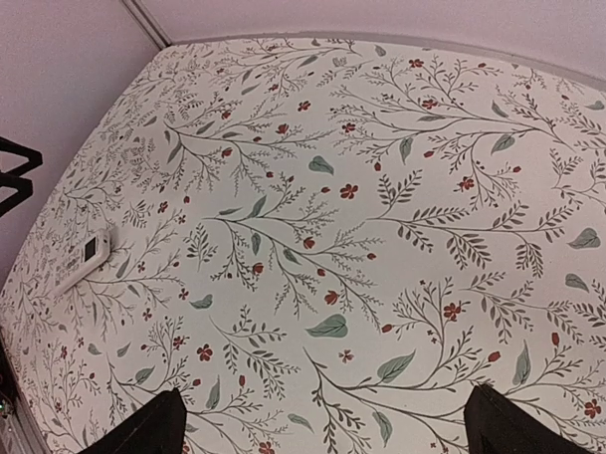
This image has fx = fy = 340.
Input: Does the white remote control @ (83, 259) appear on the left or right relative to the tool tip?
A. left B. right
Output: A
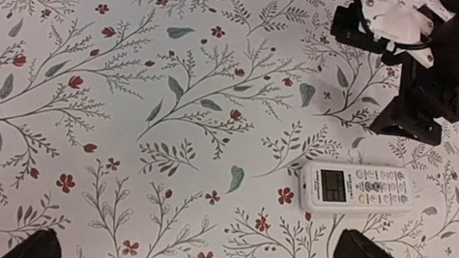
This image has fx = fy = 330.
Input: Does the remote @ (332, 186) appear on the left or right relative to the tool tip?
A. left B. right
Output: B
